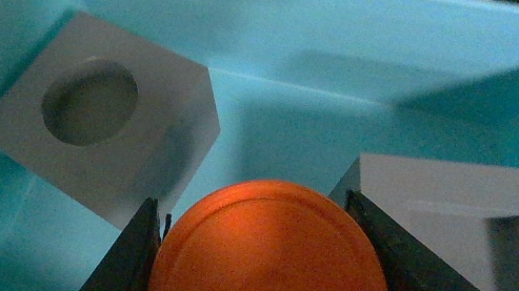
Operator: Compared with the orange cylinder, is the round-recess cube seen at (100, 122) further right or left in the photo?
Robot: left
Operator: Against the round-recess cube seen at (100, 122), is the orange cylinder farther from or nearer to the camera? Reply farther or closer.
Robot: closer
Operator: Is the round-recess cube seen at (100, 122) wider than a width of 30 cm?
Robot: No
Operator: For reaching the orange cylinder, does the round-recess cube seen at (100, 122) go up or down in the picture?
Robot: down
